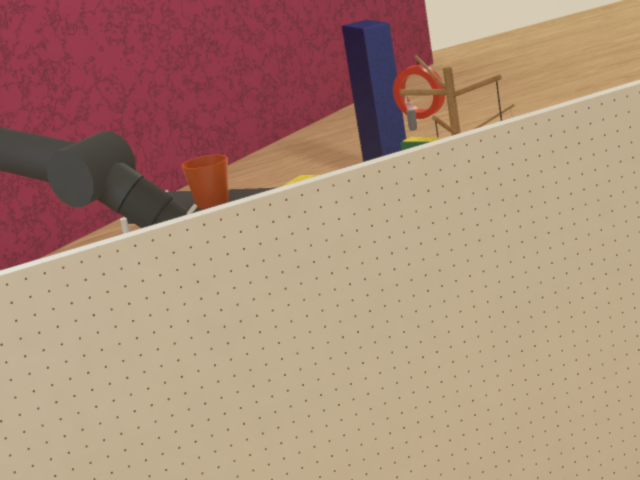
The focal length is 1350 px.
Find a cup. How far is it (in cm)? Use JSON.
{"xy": [207, 180], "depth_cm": 245.7}
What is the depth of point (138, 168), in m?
5.650
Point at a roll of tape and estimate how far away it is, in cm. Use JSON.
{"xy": [433, 82], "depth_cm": 257.7}
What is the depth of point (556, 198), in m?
2.153
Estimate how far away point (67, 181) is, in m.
1.993
